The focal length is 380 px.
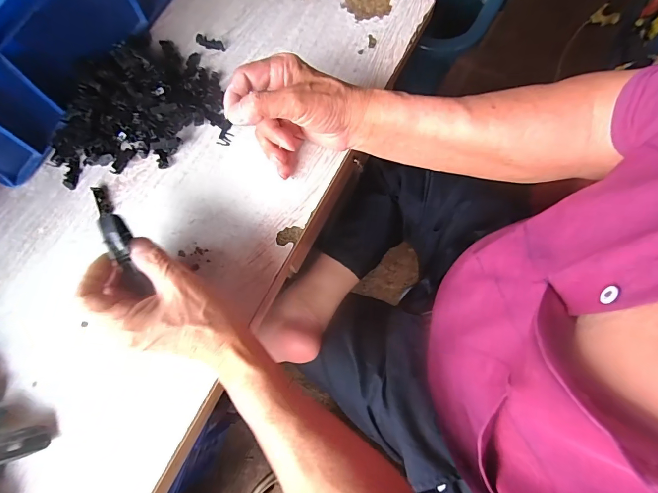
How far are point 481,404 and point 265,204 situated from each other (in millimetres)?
275

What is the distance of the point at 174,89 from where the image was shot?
1.311 feet

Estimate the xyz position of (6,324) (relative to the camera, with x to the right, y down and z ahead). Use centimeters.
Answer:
(-30.5, 7.5, 35.8)

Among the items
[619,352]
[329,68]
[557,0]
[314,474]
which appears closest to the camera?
[619,352]

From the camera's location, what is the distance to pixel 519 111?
0.32 metres

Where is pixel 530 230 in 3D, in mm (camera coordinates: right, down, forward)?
(177, -14, 328)

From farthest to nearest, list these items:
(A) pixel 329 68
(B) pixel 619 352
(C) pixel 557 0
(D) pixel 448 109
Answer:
(C) pixel 557 0
(A) pixel 329 68
(D) pixel 448 109
(B) pixel 619 352

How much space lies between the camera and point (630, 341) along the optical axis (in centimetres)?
19.8

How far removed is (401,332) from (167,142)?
0.34 metres

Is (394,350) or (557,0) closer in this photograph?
(394,350)

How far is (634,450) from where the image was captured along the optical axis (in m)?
0.15

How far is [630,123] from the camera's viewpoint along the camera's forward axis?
0.28 m

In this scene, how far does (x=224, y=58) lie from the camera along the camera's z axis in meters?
0.44

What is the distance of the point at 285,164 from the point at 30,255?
26.8cm

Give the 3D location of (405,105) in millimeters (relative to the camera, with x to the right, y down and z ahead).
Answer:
(68, -125, 336)

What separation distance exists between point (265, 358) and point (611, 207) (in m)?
0.28

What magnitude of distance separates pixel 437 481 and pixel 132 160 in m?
0.49

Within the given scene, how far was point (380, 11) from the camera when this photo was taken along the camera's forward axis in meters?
0.46

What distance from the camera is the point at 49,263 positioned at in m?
0.38

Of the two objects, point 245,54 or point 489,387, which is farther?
point 245,54

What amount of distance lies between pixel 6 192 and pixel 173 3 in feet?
0.94

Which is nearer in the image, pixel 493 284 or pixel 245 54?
pixel 493 284

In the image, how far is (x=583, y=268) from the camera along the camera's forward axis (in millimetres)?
244
